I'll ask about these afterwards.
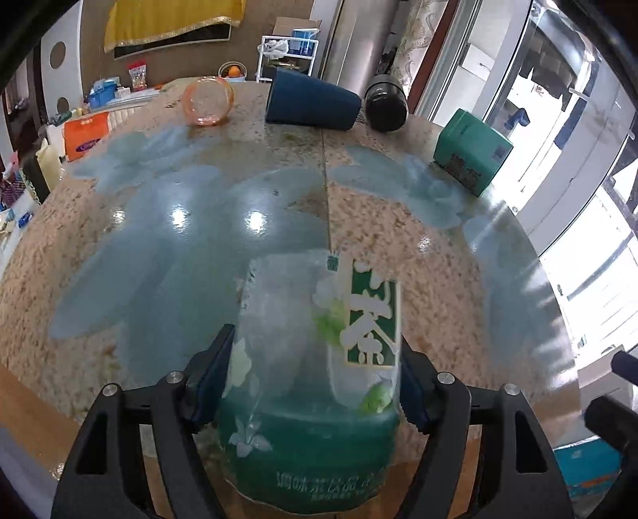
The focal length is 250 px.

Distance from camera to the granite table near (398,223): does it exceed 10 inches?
no

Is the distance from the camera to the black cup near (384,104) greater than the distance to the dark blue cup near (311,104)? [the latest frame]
yes

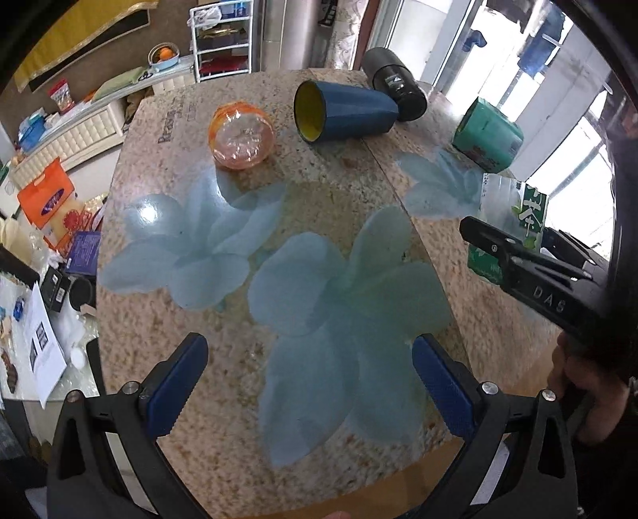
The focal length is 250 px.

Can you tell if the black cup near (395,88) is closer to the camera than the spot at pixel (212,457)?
no

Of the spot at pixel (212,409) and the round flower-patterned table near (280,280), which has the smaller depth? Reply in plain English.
In this photo, of the spot at pixel (212,409) and the round flower-patterned table near (280,280), the one closer to the camera is the spot at pixel (212,409).

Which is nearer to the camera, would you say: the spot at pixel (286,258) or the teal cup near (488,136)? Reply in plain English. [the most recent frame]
Checking the spot at pixel (286,258) against the teal cup near (488,136), the one with less depth is the spot at pixel (286,258).

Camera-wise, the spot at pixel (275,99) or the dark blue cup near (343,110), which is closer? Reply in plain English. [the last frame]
In the comparison between the spot at pixel (275,99) and the dark blue cup near (343,110), the closer to the camera is the dark blue cup near (343,110).

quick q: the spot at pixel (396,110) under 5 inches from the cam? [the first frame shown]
no

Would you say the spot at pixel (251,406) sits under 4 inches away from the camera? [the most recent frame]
no

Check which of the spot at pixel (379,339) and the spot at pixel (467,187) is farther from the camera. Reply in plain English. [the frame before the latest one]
Between the spot at pixel (379,339) and the spot at pixel (467,187), the one lying at greater depth is the spot at pixel (467,187).

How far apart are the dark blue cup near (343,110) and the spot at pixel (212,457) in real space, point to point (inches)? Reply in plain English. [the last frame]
The segment joining the dark blue cup near (343,110) and the spot at pixel (212,457) has a length of 13.2 inches.

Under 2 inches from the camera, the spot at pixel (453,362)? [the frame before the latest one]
no

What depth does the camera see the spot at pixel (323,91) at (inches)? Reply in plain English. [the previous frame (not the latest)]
The estimated depth of the spot at pixel (323,91) from the camera is 9.5 inches.

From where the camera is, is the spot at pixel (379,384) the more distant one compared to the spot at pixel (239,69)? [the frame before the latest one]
no

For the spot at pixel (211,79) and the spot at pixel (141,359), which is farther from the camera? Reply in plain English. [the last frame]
Of the spot at pixel (211,79) and the spot at pixel (141,359), the more remote from the camera is the spot at pixel (211,79).

